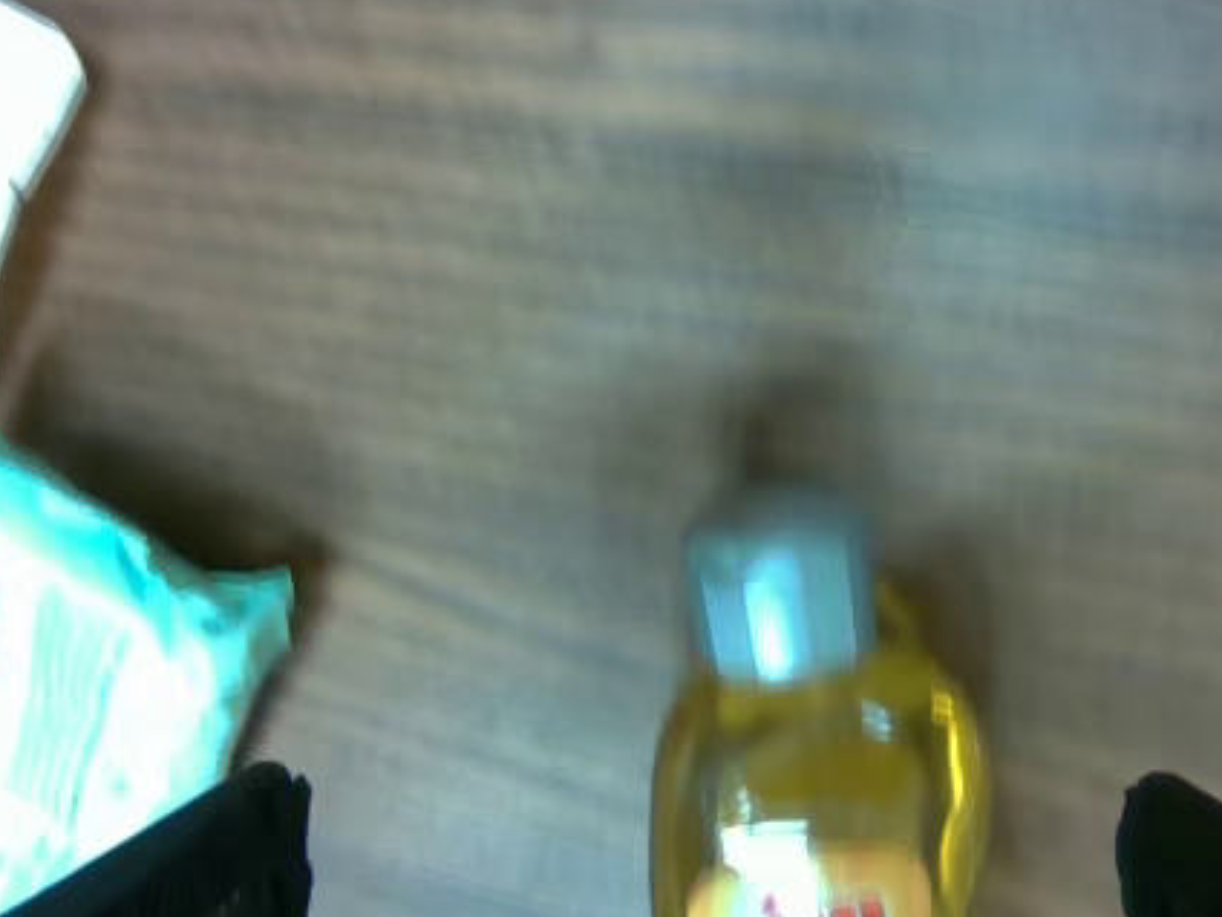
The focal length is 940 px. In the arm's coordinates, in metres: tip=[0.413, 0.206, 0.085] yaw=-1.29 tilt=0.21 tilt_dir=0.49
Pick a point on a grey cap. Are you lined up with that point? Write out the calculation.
Grey cap: pixel (782, 592)
Where the gripper would land: (753, 626)
Error right in the picture ≈ 0.005 m
Error up in the picture ≈ 0.005 m
Picture right, in the arm's axes = (cos(yaw), sin(yaw)) = (cos(-1.29), sin(-1.29)) = (0.277, -0.961)
Picture up, in the arm's axes = (-sin(yaw), cos(yaw)) = (0.961, 0.277)
Move = error right × picture right + error up × picture up = 0.005 × (0.277, -0.961) + 0.005 × (0.961, 0.277) = (0.006, -0.003) m
Target = tip + move = (0.413, 0.206) + (0.006, -0.003) = (0.419, 0.203) m
Distance to move = √(0.006² + (-0.003)²) = 0.007 m
Lined up (within 0.02 m)? 0.007 < 0.02, so yes
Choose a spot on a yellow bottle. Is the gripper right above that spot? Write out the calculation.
Yellow bottle: pixel (819, 800)
Where the gripper would land: (753, 626)
Error right in the picture ≈ 0.011 m
Error up in the picture ≈ -0.026 m
Picture right, in the arm's axes = (cos(yaw), sin(yaw)) = (cos(-1.29), sin(-1.29)) = (0.277, -0.961)
Picture up, in the arm's axes = (-sin(yaw), cos(yaw)) = (0.961, 0.277)
Move = error right × picture right + error up × picture up = 0.011 × (0.277, -0.961) + (-0.026) × (0.961, 0.277) = (-0.022, -0.018) m
Target = tip + move = (0.413, 0.206) + (-0.022, -0.018) = (0.391, 0.188) m
Distance to move = √((-0.022)² + (-0.018)²) = 0.028 m
Lined up (within 0.02 m)? 0.028 ≥ 0.02, so no
